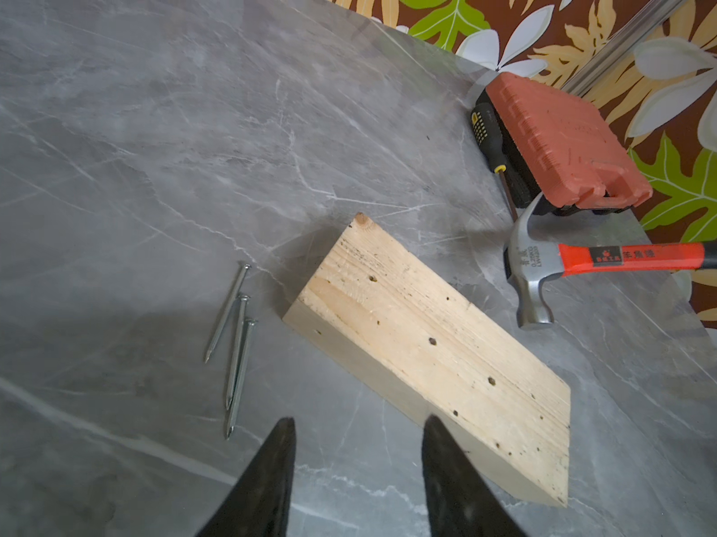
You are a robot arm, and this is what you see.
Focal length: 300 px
**Question:** Is the distance from the camera to the point at 634,136 smaller than the distance from the camera to the table near 116,162?
**Answer:** no

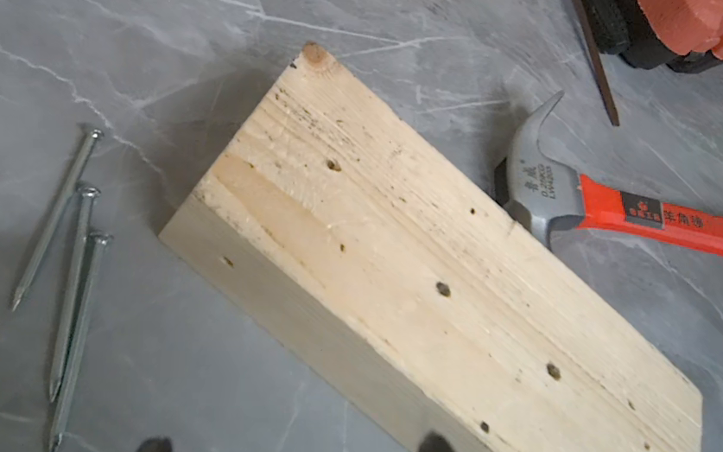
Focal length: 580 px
**Question:** Is the distance from the camera to the point at 667,289 smaller than the distance from the camera to the pale wooden block near 443,315?
**Answer:** no

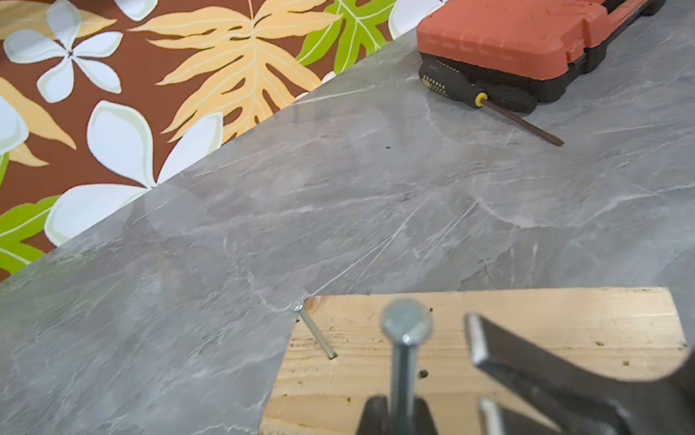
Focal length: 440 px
**Question:** Is the distance from the camera to the point at 583,27 smaller than the distance from the camera to the point at 468,254?
**Answer:** no

